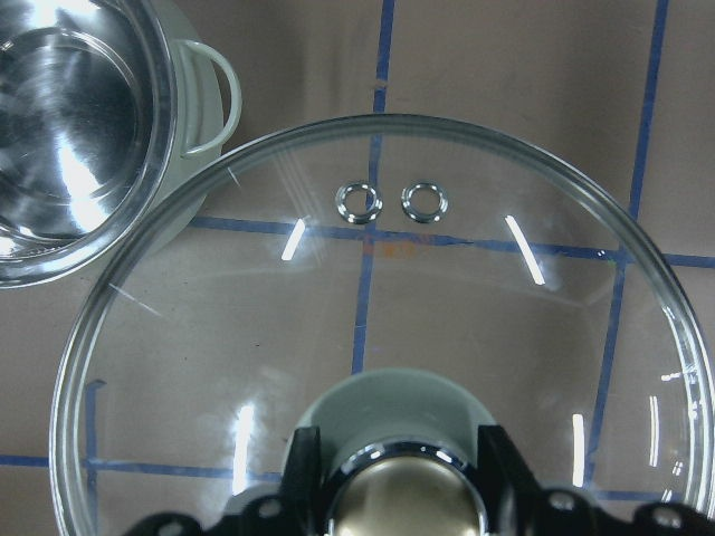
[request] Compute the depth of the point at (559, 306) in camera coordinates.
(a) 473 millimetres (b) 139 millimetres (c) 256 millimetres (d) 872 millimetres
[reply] (a) 473 millimetres
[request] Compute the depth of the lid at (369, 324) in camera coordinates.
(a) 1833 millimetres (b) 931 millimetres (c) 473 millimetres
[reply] (c) 473 millimetres
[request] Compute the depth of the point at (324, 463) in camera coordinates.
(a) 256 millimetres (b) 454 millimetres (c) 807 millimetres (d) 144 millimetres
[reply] (d) 144 millimetres
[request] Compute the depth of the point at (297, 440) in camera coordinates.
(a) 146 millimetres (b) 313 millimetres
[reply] (a) 146 millimetres
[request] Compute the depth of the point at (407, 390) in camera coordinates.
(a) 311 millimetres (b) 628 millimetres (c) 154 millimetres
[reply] (c) 154 millimetres
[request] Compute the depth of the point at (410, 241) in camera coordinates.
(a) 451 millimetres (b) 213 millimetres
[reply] (a) 451 millimetres
